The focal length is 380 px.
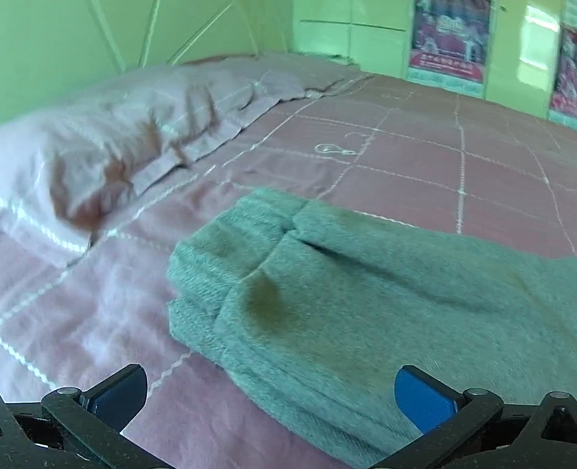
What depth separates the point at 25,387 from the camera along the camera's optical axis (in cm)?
16.9

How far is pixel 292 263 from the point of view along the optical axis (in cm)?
21.4

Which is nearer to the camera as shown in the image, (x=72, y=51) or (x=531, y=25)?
(x=72, y=51)

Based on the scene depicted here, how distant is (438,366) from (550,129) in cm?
111.5

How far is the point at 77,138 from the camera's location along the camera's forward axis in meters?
0.373

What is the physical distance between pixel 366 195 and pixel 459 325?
21.8 centimetres

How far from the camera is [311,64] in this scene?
1117 millimetres

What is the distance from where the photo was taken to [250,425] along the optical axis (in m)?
0.163

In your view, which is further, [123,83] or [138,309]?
[123,83]

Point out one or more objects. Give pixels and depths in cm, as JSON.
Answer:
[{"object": "folded grey knit pants", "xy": [399, 291], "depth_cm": 23.3}, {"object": "pink pillow", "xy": [70, 165], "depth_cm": 33.1}]

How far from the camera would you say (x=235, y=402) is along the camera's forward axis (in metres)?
0.175

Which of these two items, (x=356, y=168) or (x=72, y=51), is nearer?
(x=356, y=168)

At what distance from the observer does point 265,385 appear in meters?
0.165

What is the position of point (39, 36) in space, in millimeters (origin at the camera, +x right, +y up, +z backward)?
(-483, 416, -565)

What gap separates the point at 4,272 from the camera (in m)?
0.255

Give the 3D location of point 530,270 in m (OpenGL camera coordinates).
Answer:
(0.199, -0.024, -0.266)

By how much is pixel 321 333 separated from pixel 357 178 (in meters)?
0.292

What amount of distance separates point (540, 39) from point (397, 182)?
1.660 m
